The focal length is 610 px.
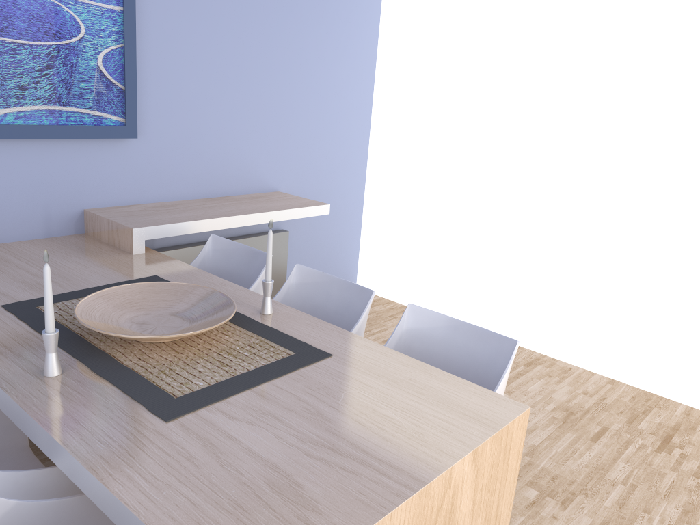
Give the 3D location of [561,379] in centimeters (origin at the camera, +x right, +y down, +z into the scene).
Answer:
(123, 68, 353)

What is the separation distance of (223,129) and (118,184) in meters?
0.71

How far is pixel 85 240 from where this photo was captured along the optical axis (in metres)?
2.90

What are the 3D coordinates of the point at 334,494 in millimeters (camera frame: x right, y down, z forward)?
(-32, 478, 1248)

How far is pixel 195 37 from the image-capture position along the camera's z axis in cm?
324

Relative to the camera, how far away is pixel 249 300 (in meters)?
2.31

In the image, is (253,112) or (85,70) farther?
(253,112)

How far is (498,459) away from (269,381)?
651mm

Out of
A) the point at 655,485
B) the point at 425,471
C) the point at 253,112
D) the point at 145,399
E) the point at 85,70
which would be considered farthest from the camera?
the point at 253,112

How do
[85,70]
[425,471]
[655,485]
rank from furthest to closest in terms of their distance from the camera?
[85,70] → [655,485] → [425,471]

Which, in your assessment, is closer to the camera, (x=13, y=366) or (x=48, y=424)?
(x=48, y=424)

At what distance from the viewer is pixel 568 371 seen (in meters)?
3.64

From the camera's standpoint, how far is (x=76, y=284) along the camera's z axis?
91.4 inches

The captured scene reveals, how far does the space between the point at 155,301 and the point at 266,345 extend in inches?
18.3

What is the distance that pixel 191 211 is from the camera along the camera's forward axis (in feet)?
10.4

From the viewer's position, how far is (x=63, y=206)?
2.92 metres

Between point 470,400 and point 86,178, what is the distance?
222 cm

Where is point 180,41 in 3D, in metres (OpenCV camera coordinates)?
(-0.89, -1.16, 3.17)

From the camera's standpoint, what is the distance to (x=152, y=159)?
3220 millimetres

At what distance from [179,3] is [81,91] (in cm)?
73

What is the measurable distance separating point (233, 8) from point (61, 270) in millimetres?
1782

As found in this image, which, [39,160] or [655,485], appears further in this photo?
[39,160]

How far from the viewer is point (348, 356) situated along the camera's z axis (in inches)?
74.7
